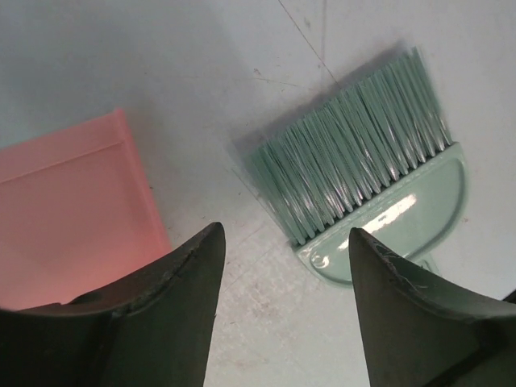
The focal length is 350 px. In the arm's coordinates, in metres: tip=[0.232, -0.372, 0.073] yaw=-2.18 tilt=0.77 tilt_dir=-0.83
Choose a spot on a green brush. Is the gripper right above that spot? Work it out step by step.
Green brush: pixel (360, 167)
Spot straight below the gripper: (265, 212)
Offset right in the picture ≈ 0.059 m
Offset up in the picture ≈ 0.026 m
Picture right, in the arm's axes = (cos(yaw), sin(yaw)) = (cos(-2.18), sin(-2.18)) = (-0.572, -0.820)
Picture up, in the arm's axes = (-sin(yaw), cos(yaw)) = (0.820, -0.572)
Move = offset right * picture right + offset up * picture up = 0.059 * (-0.572, -0.820) + 0.026 * (0.820, -0.572) = (-0.012, -0.063) m
Target = tip + move = (0.232, -0.372) + (-0.012, -0.063) = (0.220, -0.435) m
Length of the move = sqrt((-0.012)^2 + (-0.063)^2) = 0.064 m
Lined up (within 0.02 m)? 0.064 >= 0.02, so no
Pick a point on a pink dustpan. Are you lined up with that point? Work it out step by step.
Pink dustpan: pixel (54, 229)
Spot straight below the gripper: (265, 212)
Offset right in the picture ≈ -0.114 m
Offset up in the picture ≈ -0.004 m
Picture right, in the arm's axes = (cos(yaw), sin(yaw)) = (cos(-2.18), sin(-2.18)) = (-0.572, -0.820)
Picture up, in the arm's axes = (-sin(yaw), cos(yaw)) = (0.820, -0.572)
Move = offset right * picture right + offset up * picture up = -0.114 * (-0.572, -0.820) + (-0.004) * (0.820, -0.572) = (0.062, 0.096) m
Target = tip + move = (0.232, -0.372) + (0.062, 0.096) = (0.294, -0.276) m
Length of the move = sqrt(0.062^2 + 0.096^2) = 0.114 m
Lined up (within 0.02 m)? 0.114 >= 0.02, so no
